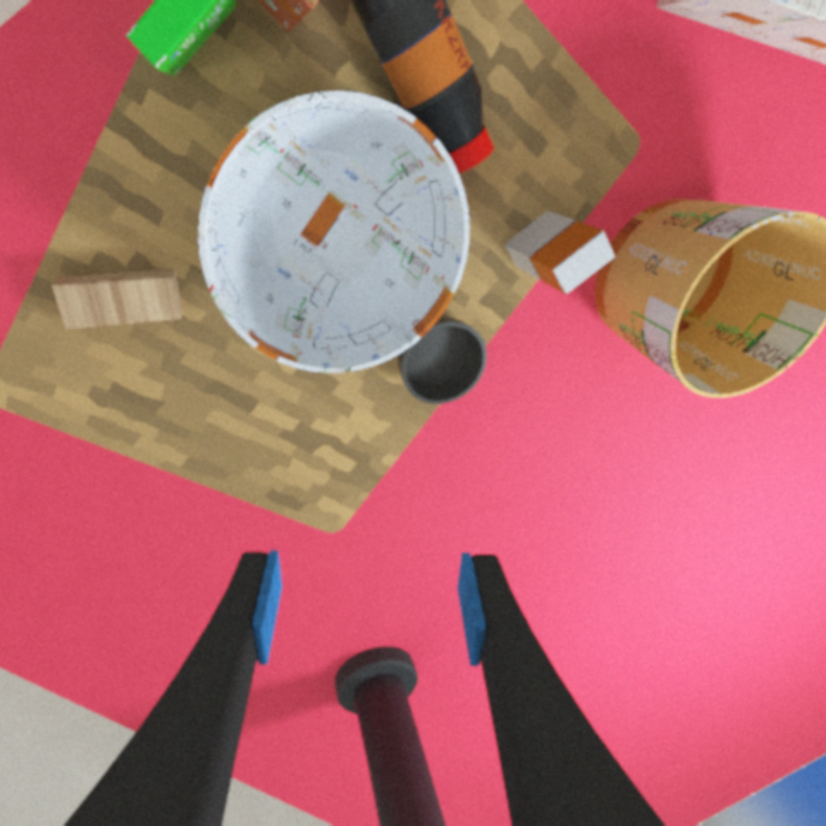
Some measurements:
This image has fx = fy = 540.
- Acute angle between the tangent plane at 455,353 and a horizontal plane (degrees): 0 degrees
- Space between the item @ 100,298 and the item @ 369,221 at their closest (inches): 1.4 inches
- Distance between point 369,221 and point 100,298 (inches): 6.8 inches
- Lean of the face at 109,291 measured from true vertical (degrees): 89 degrees
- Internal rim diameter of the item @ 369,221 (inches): 5.4 inches
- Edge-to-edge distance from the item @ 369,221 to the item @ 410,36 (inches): 0.6 inches
